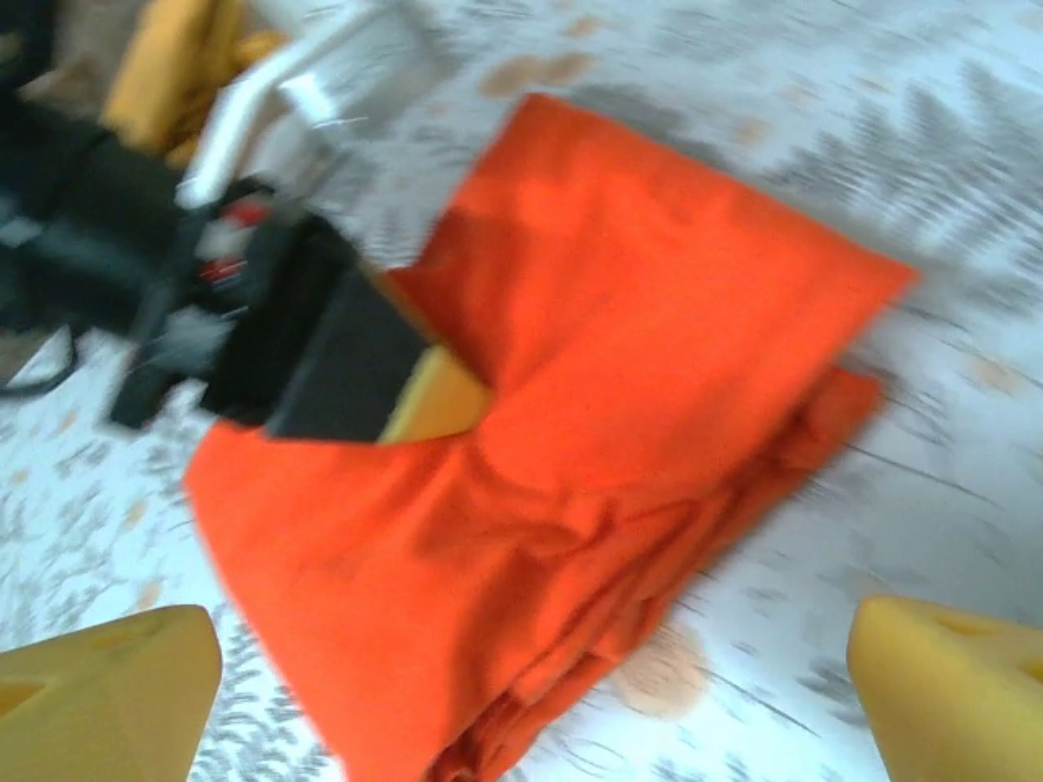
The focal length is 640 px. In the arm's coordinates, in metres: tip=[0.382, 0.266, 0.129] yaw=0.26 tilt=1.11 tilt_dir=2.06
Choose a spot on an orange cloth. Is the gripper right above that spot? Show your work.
Orange cloth: at (654, 316)
Where the gripper would land: (703, 727)
Offset right in the image ~ 0.013 m (measured in the arm's xy plane; from this camera angle, the point appears left of the landing spot)
Offset up in the image ~ 0.111 m
Image right, in the arm's axes = (cos(yaw), sin(yaw)) = (cos(0.26), sin(0.26)) = (0.966, 0.257)
Image up, in the arm's axes = (-sin(yaw), cos(yaw)) = (-0.257, 0.966)
Move = offset right * image right + offset up * image up = 0.013 * (0.966, 0.257) + 0.111 * (-0.257, 0.966) = (-0.016, 0.111) m
New position = tip + move = (0.382, 0.266) + (-0.016, 0.111) = (0.366, 0.377) m
Distance to move = sqrt((-0.016)**2 + 0.111**2) = 0.112 m
Lined up (within 0.02 m)? 0.112 >= 0.02, so no
